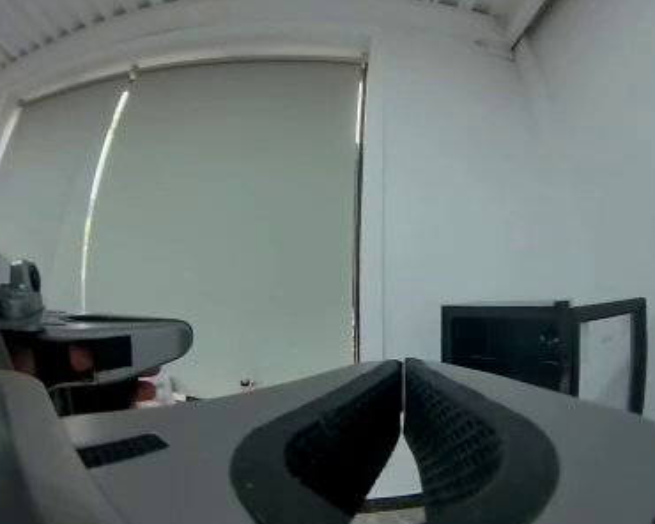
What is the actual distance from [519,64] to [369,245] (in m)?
1.651

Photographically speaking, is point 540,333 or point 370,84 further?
point 370,84

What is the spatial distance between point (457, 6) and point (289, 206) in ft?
5.913

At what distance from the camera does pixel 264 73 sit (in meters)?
1.563

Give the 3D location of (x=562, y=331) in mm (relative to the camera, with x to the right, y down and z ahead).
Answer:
(561, 197, 495)

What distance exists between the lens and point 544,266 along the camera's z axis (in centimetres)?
110.1

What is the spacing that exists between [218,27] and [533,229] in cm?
233.2

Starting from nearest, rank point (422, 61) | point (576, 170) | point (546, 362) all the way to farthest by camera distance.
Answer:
point (546, 362) → point (576, 170) → point (422, 61)

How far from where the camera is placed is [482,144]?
1.201 metres

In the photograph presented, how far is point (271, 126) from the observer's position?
59.99 inches

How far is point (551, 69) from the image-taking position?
0.959 m

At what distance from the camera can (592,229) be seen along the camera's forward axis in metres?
0.843

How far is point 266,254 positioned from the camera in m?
1.465

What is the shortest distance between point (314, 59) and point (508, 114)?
4.381 feet

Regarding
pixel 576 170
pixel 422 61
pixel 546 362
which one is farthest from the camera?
pixel 422 61

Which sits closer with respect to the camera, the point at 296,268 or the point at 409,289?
the point at 409,289

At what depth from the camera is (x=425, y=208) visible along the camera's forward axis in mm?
1204

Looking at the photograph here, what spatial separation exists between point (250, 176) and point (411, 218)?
940 millimetres

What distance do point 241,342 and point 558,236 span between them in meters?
1.783

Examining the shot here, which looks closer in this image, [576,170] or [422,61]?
[576,170]

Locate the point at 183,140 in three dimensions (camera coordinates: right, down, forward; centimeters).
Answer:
(-94.5, -72.5, 157.1)

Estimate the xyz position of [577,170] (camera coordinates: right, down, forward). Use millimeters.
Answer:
(1223, -433, 897)

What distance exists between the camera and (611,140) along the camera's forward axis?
671mm
